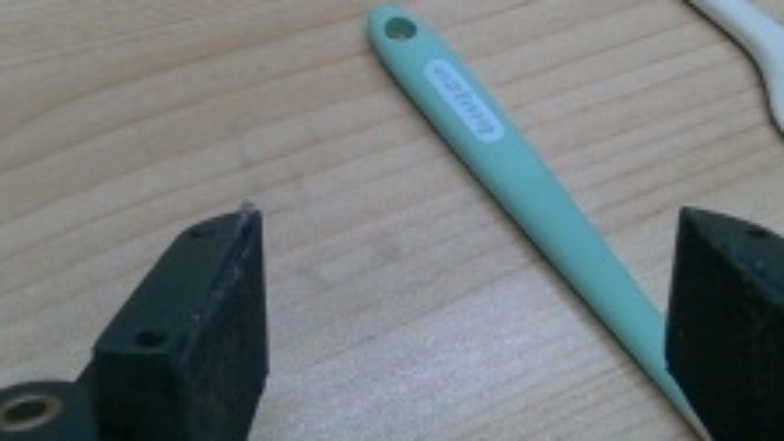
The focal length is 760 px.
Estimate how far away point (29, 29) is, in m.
0.174
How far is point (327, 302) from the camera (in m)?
0.151
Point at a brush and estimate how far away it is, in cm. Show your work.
Location: (523, 197)
Edges: (528, 238), (571, 203)
Apparent span = √((571 − 528)² + (238 − 203)²) = 55 px
Physical span ≈ 1.2 cm
Distance from the camera = focal length × physical span ÷ apparent span = 760 × 1.2 ÷ 55 = 16.6 cm
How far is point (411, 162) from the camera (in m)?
0.168
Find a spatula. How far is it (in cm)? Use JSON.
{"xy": [768, 26], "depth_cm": 19.3}
